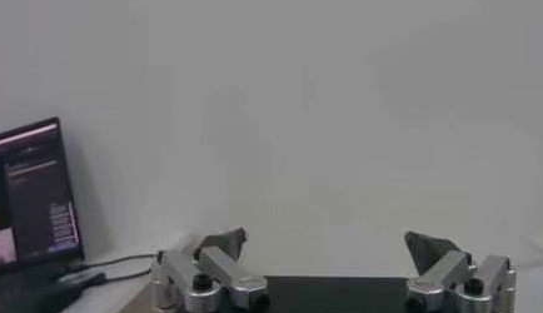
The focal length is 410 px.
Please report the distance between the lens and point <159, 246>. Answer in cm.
Point <159, 246> sits about 71.4 cm away.
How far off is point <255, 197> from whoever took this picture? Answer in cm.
Depth: 72.2 cm.
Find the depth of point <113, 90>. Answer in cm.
Maybe 74.2 cm.
